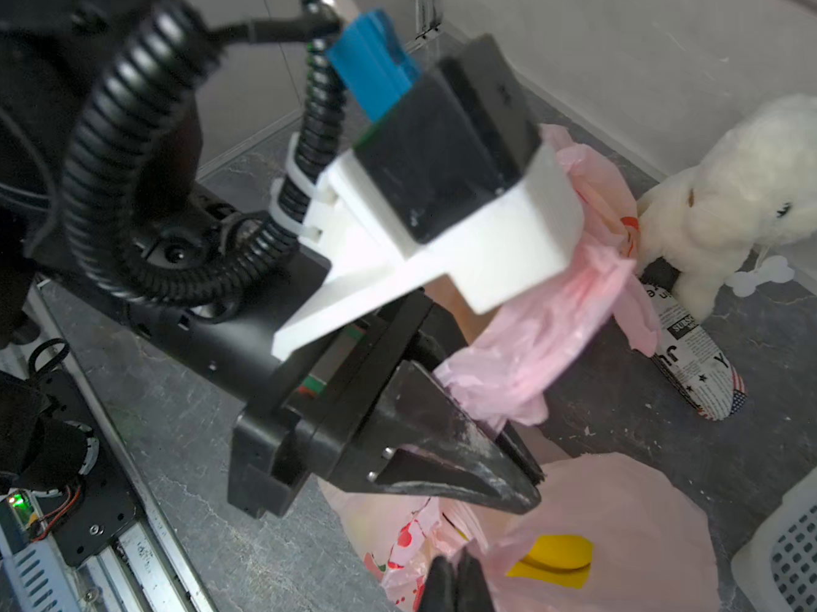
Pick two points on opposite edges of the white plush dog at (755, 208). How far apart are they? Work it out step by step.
True size ≈ 9.9 cm
Edges: (710, 151), (783, 243)
Size in the image = √((783 - 710)² + (243 - 151)²) = 117 px
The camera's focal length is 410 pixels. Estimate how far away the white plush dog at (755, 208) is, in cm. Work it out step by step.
Depth = focal length × true size / size in the image = 410 × 9.9 / 117 = 34.7 cm
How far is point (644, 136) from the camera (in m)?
0.592
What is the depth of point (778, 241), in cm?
36.2
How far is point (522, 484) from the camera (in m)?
0.149
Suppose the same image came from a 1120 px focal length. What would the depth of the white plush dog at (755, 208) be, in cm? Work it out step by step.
Depth = focal length × true size / size in the image = 1120 × 9.9 / 117 = 94.8 cm
